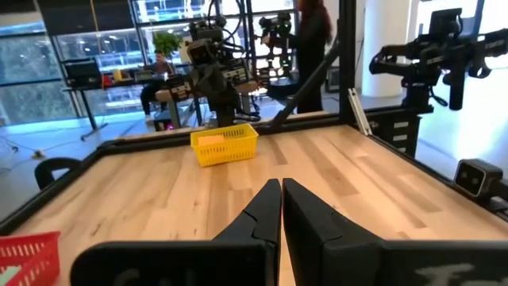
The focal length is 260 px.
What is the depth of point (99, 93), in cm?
411.2
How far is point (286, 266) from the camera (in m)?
0.301
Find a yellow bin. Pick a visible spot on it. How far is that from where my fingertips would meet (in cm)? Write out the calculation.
Where the fingertips would meet: at (280, 190), depth ≈ 11.0 cm
Yellow bin: at (223, 145), depth ≈ 57.8 cm
Ahead = object depth - fingertip depth = 57.8 - 11.0 = 46.8 cm
Right of the fingertips ≈ -8.4 cm
Down from the fingertips ≈ -1.9 cm
Straight-line distance = sqrt(ahead^2 + right^2 + down^2) = sqrt(46.8^2 + (-8.4)^2 + (-1.9)^2) = 47.6 cm
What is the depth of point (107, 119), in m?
4.198
